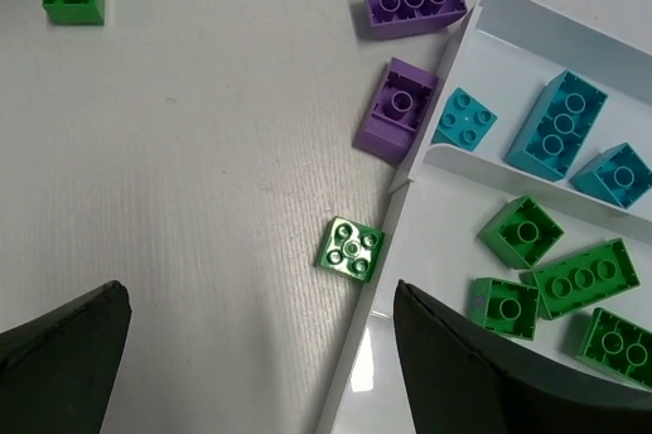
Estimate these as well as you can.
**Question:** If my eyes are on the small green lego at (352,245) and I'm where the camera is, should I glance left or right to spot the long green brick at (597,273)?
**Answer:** right

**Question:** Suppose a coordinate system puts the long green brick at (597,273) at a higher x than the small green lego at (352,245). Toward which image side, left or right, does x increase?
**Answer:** right

